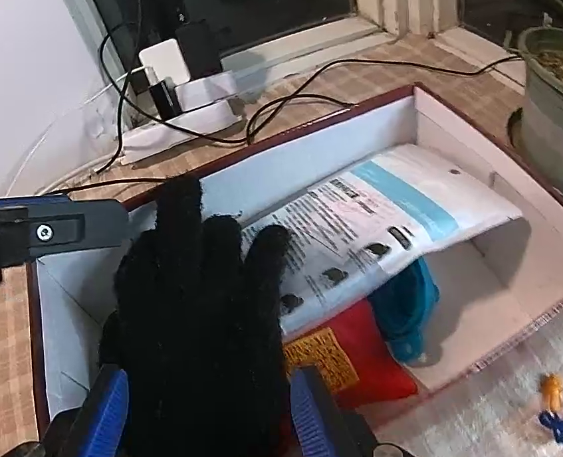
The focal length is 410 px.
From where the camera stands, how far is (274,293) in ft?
0.70

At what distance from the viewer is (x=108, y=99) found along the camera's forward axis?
1.348 ft

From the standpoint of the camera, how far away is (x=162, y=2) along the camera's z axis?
0.42 meters

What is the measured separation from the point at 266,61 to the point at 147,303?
401mm

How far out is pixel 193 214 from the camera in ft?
0.76

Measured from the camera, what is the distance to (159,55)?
414mm

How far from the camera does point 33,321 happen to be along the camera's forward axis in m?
0.19

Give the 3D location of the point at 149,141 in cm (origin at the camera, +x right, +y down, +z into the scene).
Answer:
(-13.6, -9.4, 41.1)

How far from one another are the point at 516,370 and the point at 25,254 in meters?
0.29

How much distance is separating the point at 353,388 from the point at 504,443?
0.386 feet

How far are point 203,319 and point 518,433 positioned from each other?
0.709 feet

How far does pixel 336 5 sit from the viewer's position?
0.55 m

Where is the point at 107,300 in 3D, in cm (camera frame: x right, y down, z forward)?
(-13.1, 5.4, 28.8)

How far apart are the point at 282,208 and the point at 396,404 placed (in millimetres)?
153

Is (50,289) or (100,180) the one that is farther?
(100,180)

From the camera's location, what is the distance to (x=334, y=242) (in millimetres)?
239

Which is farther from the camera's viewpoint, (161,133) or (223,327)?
(161,133)

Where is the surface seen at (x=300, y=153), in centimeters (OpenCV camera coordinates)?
(1.4, -5.2, 28.1)

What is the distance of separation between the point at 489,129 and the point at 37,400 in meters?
0.47

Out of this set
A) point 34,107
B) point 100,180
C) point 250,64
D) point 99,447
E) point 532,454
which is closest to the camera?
point 99,447

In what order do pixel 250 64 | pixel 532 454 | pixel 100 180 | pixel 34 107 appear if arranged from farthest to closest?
pixel 250 64 > pixel 100 180 > pixel 34 107 > pixel 532 454

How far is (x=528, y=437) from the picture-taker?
0.678 ft

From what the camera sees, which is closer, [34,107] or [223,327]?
[223,327]
